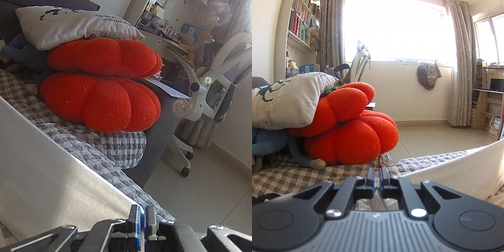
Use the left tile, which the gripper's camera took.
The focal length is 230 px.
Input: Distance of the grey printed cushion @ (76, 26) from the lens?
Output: 628 mm
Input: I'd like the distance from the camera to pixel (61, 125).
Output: 567 mm
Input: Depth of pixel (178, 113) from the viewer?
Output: 874 mm
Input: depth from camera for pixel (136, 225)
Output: 99 mm
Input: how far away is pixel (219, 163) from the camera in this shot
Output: 1945 mm
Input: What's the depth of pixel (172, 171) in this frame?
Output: 1462 mm
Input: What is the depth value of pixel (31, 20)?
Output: 689 mm
